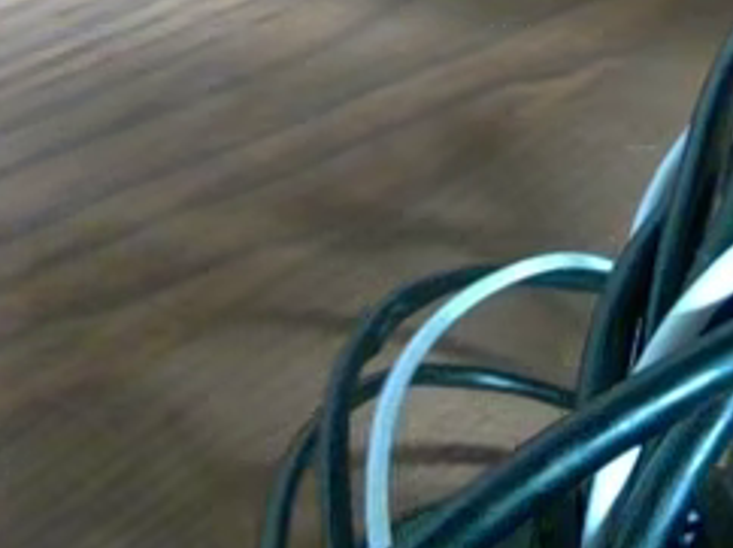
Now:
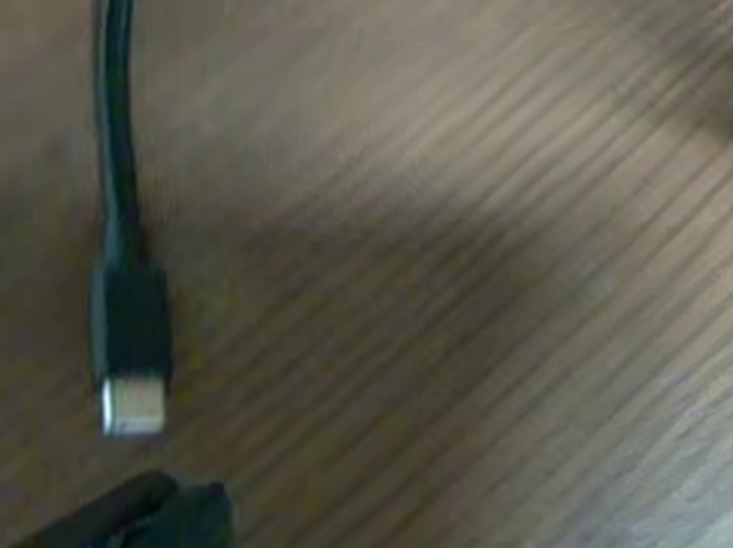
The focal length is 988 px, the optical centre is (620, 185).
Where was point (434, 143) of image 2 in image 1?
[429, 421]
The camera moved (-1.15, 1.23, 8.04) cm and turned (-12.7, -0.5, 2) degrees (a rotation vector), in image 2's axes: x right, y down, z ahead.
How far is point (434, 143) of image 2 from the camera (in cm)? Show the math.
Same point in image 1: (429, 421)
Lens distortion: small
Without the rotation = (429, 421) rotated by (12.7, 0.5, -2) degrees = (448, 204)
Shift in y = 204 - 143 = 61 px
Pixels from centre = 204 - 185 = 19 px
Depth = (focal length × move down - pixels from centre × move ahead) / shift = (988 × 1.23 - 19 × 8.04) / 61 = (1215.24 - 152.76) / 61 = 1062.48 / 61 = 17.4 cm
